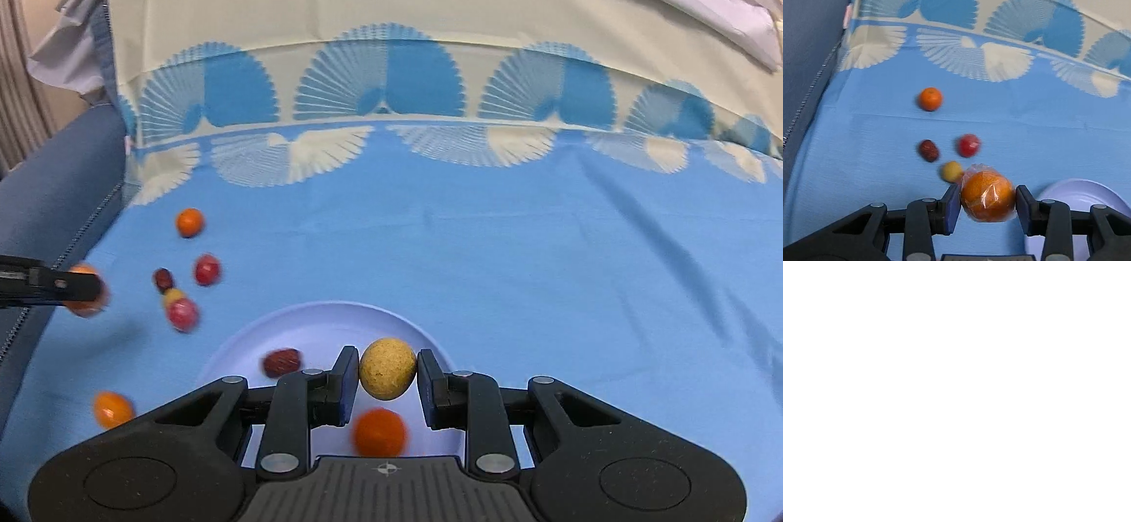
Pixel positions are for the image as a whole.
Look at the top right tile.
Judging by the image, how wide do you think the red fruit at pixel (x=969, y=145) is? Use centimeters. 3.5
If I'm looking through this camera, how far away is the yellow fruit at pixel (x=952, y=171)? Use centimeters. 29.4
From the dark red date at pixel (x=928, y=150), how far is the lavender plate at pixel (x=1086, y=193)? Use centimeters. 23.8
